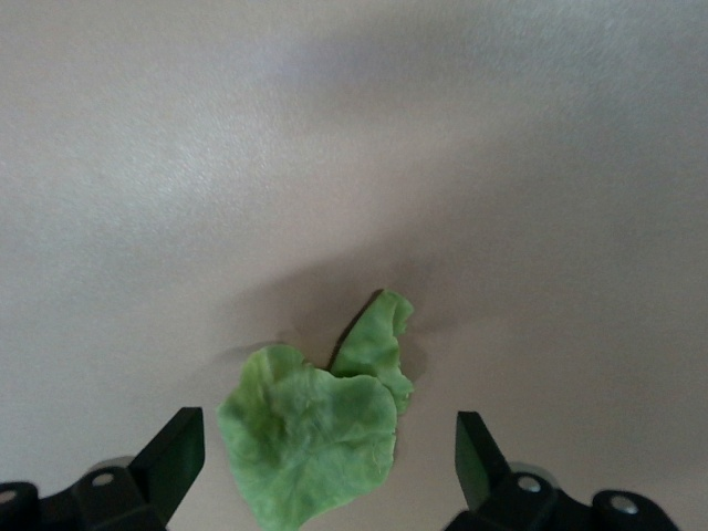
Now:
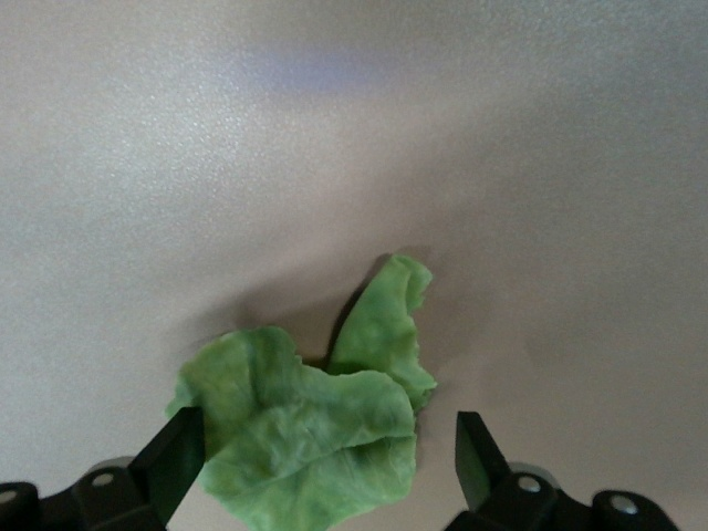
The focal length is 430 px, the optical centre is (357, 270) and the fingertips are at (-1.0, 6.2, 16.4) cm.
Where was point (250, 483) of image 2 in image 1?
[263, 473]
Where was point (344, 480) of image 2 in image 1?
[334, 473]
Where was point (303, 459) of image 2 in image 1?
[309, 450]
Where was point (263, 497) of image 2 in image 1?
[271, 485]
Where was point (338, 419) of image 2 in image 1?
[339, 415]
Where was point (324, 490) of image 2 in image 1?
[314, 483]
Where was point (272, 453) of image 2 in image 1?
[282, 446]
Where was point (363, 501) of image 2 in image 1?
[344, 493]
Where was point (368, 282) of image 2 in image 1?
[365, 309]
